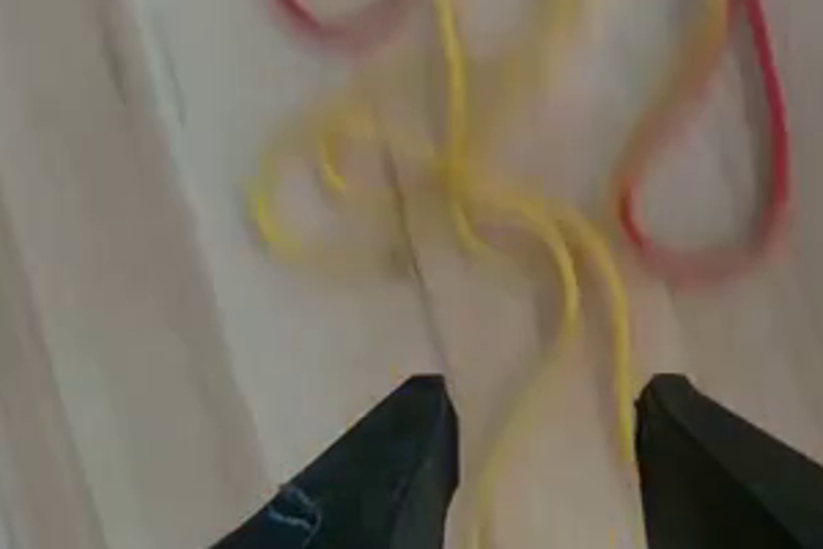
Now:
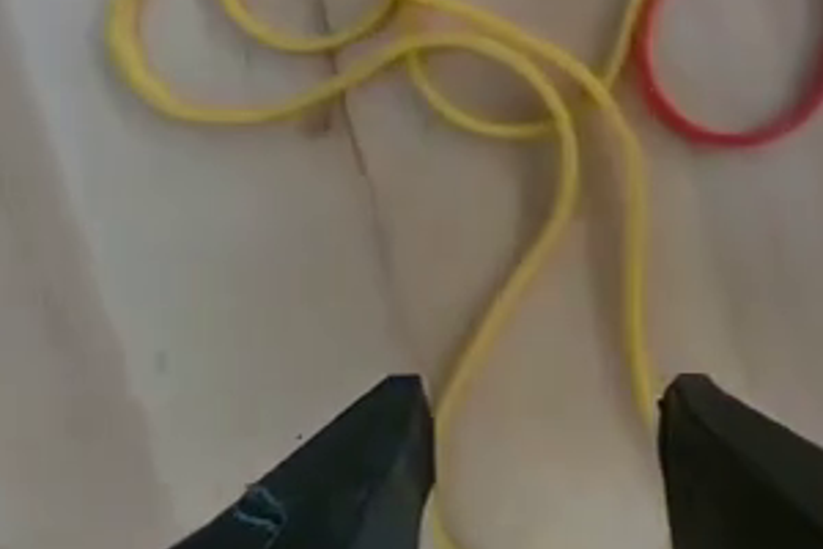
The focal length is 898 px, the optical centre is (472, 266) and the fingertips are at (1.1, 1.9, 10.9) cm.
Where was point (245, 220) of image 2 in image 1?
[341, 330]
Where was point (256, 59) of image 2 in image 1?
[348, 213]
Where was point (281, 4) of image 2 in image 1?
[365, 175]
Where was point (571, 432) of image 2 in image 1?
[582, 495]
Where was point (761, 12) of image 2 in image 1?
[718, 172]
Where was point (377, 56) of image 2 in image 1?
[433, 210]
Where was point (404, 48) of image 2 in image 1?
[452, 204]
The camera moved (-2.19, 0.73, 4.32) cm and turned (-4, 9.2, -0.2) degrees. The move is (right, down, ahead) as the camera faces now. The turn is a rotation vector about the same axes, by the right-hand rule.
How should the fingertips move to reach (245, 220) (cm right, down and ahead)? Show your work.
Same point in image 1: (341, 330)
Lens distortion: small
With the camera's turn undone = (341, 330) rotated by (4, -9.2, 0.2) degrees = (189, 268)
Disparity in x = 189 − 245 = -56 px
Pixels from centre = 189 − 472 = -283 px
Depth = (focal length × move right − pixels from centre × move ahead) / disparity = (898 × (-2.19) − (-283) × 4.32) / (-56) = (-1966.62 − (-1222.56)) / (-56) = -744.06 / (-56) = 13.3 cm
Right of the camera = (x − centre x) × depth / focal length = (245 − 472) × 13.3 / 898 = -3.4 cm
Down from the camera = (y − centre y) × depth / focal length = (220 − 266) × 13.3 / 898 = -0.7 cm
From the fingertips = (right, down, depth) − fingertips = (-3.4, -0.7, 13.3) − (1.1, 1.9, 10.9) = (-4.5, -2.6, 2.4) cm
Between the fingers? no
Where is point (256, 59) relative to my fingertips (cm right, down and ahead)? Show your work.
Same point in image 1: (348, 213)
Lens distortion: small
With the camera's turn undone = (348, 213) rotated by (4, -9.2, 0.2) degrees = (195, 146)
Disparity in y = 146 − 59 = 87 px
Pixels from centre = 146 − 266 = -120 px
Depth = (focal length × move down − pixels from centre × move ahead) / disparity = (898 × 0.73 − (-120) × 4.32) / 87 = (655.54 − (-518.4)) / 87 = 1173.94 / 87 = 13.5 cm
Right of the camera = (x − centre x) × depth / focal length = (256 − 472) × 13.5 / 898 = -3.2 cm
Down from the camera = (y − centre y) × depth / focal length = (59 − 266) × 13.5 / 898 = -3.1 cm
From the fingertips = (right, down, depth) − fingertips = (-3.2, -3.1, 13.5) − (1.1, 1.9, 10.9) = (-4.3, -5.0, 2.6) cm
Between the fingers? no
